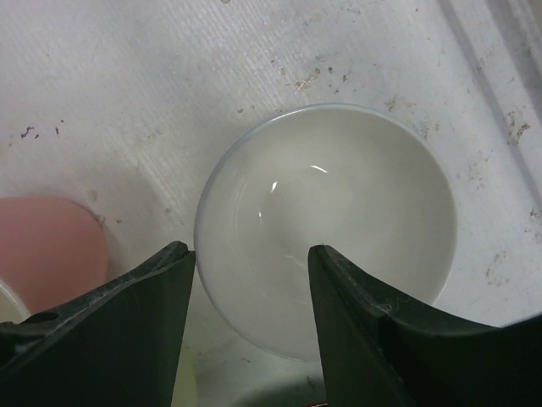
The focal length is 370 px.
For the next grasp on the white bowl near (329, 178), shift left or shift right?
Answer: right
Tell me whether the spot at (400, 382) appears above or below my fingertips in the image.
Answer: below
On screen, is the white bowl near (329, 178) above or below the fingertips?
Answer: above
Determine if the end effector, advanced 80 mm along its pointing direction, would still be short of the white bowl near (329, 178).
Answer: no
